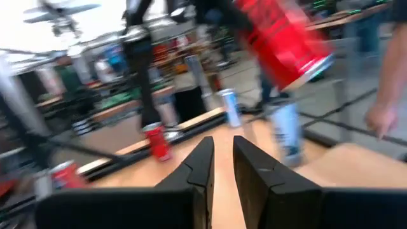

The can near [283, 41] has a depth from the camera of 8.7 in.
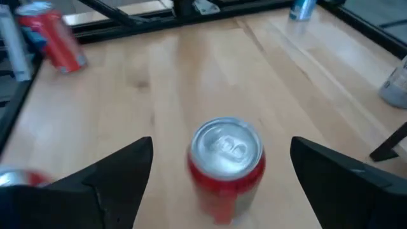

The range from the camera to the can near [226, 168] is 5.9 in.
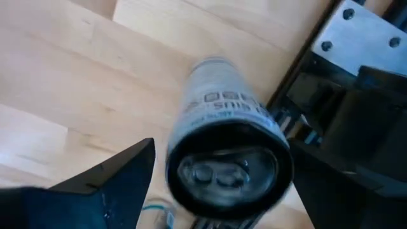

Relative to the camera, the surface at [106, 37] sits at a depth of 8.4 in.
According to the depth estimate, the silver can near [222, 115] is 3.2 in from the camera.
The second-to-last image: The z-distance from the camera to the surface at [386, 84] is 13.0 in.
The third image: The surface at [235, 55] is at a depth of 8.6 in.
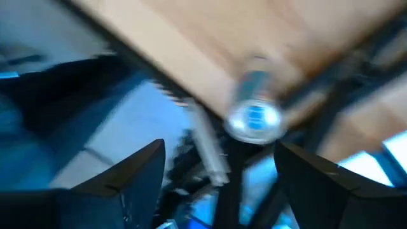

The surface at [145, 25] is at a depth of 12.5 in.
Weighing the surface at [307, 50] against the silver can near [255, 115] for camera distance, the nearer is the silver can near [255, 115].
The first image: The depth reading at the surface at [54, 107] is 87.5 in.
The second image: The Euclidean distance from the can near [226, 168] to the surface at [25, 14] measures 16.6 in.
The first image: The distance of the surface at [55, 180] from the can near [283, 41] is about 26.0 in.
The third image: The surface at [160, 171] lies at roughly 11.0 in from the camera.
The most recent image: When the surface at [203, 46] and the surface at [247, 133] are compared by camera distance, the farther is the surface at [203, 46].
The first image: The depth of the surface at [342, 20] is 114.0 in.
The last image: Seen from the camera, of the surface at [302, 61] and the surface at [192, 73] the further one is the surface at [192, 73].
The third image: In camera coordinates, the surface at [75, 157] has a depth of 10.7 in.
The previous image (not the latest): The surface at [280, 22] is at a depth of 8.1 in.
